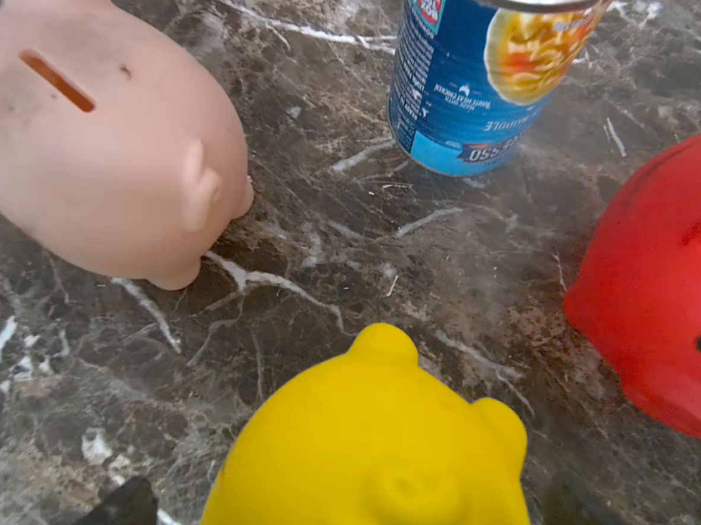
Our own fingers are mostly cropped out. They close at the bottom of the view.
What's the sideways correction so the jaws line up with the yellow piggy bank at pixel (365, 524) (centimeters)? Right by 0.3 cm
